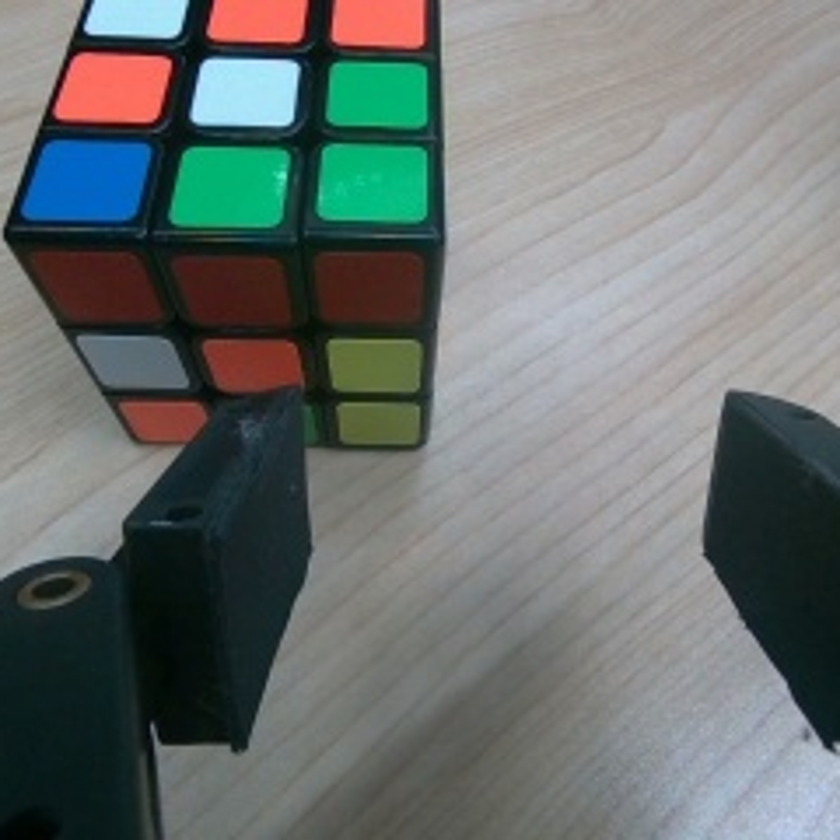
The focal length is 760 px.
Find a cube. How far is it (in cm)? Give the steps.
Location: (232, 211)
Edge pixels: (8, 224), (442, 224)
Size in the image = 442 − 8 = 434 px
Physical size ≈ 5.4 cm
Depth = focal length × physical size ÷ size in the image = 760 × 5.4 ÷ 434 = 9.5 cm
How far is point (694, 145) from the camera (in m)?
0.192
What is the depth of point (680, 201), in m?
0.182
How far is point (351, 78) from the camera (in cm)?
11.0
